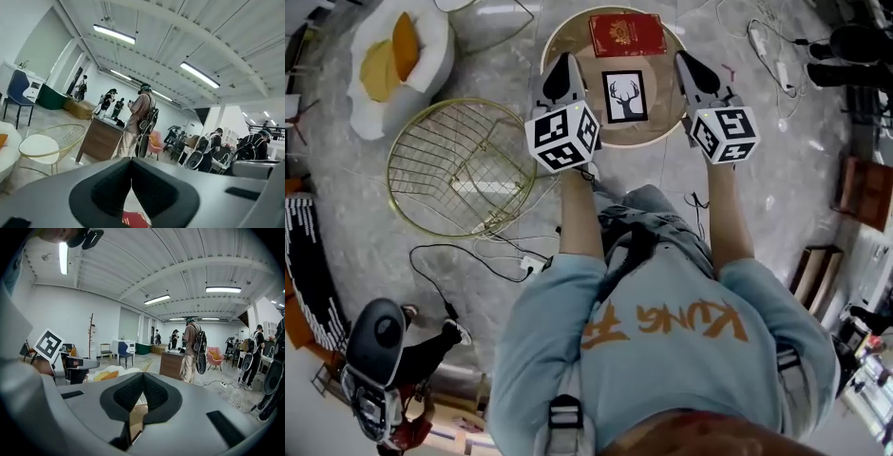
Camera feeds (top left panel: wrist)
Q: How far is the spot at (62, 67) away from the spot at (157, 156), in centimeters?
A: roughly 428 cm
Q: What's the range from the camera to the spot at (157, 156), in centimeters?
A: roughly 328 cm
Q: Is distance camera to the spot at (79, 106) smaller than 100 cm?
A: no
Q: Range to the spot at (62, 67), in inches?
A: roughly 108 in
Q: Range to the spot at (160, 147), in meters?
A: roughly 3.14 m
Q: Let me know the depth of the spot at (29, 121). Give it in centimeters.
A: roughly 120 cm
